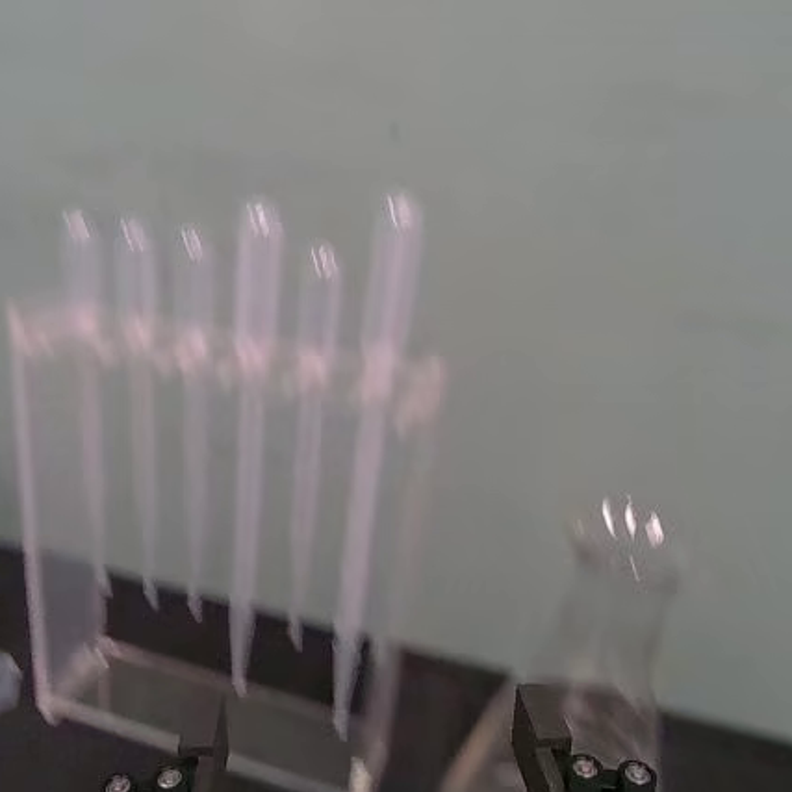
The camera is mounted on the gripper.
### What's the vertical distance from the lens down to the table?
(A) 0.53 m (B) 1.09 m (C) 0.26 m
C

